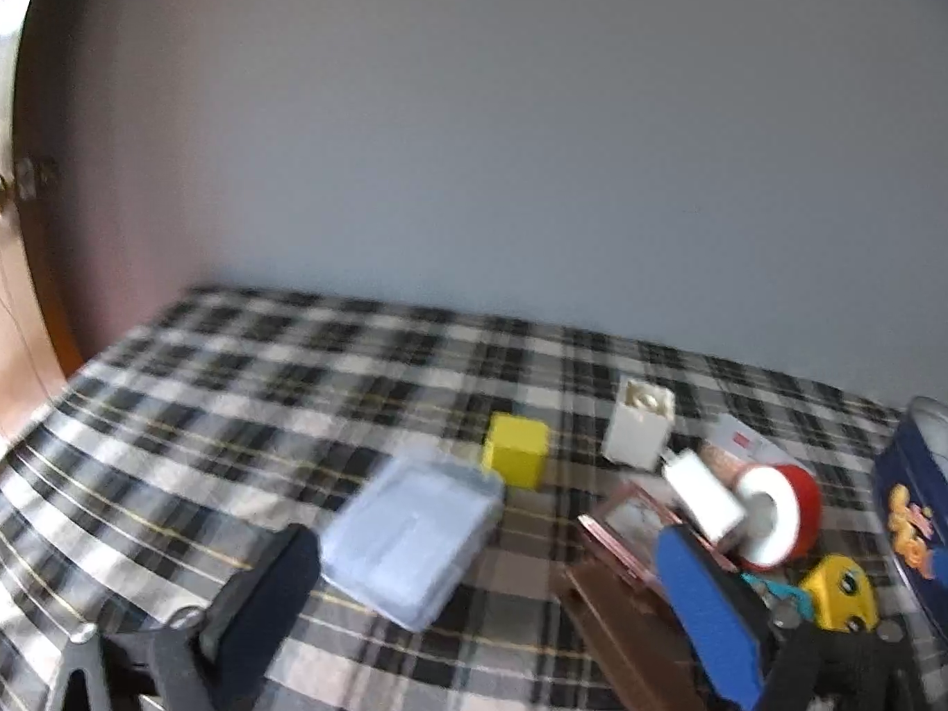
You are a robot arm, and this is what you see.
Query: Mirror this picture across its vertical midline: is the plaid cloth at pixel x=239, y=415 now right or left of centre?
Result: right
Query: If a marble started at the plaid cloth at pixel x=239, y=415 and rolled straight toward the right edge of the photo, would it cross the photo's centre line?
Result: yes
